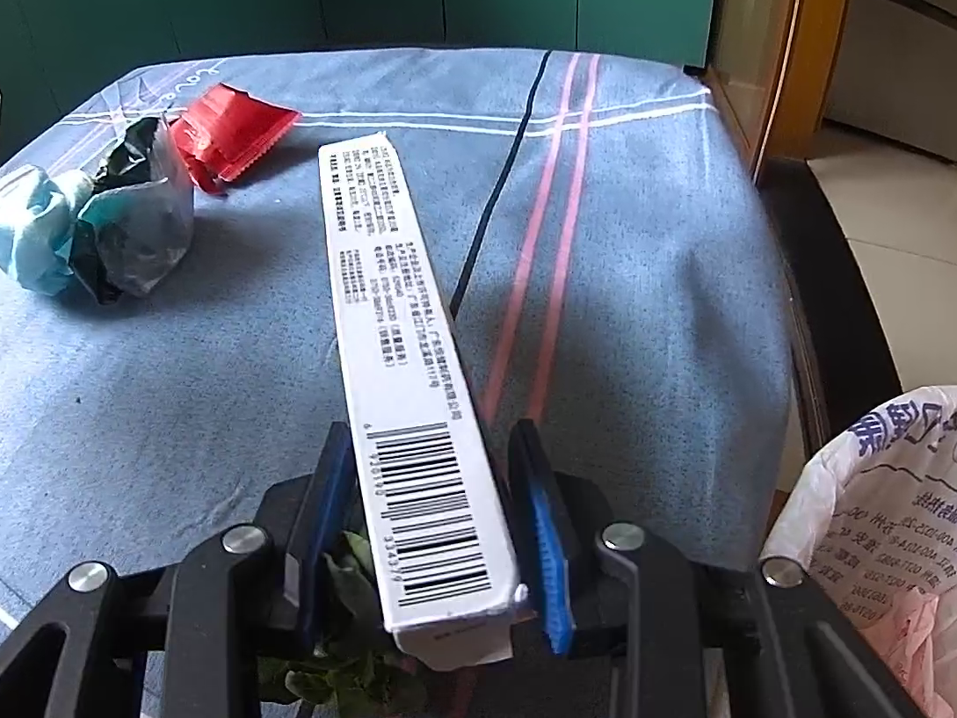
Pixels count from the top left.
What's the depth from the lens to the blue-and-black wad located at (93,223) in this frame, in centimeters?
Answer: Somewhere near 18.5 cm.
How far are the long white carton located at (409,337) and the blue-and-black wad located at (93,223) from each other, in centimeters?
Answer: It comes to 15.8 cm.
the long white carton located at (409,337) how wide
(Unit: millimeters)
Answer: My estimate is 23 mm.
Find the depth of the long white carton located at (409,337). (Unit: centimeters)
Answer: Somewhere near 10.9 cm.
